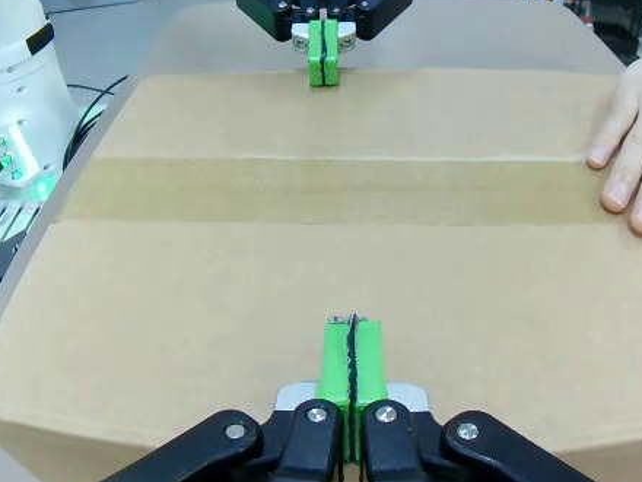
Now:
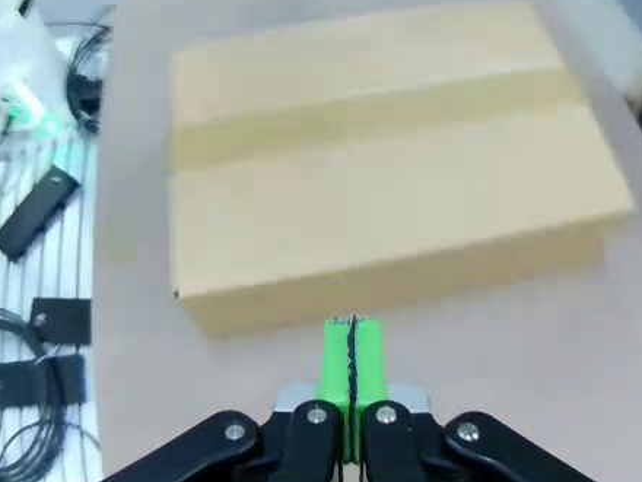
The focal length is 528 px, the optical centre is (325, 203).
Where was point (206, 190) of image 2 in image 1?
[84, 254]
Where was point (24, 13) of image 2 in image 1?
[33, 48]
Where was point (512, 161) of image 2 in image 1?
out of view
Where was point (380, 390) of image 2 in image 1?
on the gripper
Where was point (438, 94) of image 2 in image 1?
[521, 174]
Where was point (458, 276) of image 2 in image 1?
out of view
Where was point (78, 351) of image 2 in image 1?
out of view
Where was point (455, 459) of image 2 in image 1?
on the gripper
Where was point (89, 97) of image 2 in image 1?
hidden
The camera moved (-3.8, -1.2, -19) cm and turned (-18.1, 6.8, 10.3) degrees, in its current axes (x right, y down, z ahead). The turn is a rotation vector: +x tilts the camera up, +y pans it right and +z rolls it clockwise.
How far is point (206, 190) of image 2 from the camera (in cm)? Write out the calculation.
Same point in image 1: (84, 254)
Lens distortion: too large to triangulate
Estimated depth ≈ 38.4 cm
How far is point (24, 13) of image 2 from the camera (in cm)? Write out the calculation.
Same point in image 1: (33, 48)
Lens distortion: too large to triangulate
Estimated depth ≈ 65.0 cm
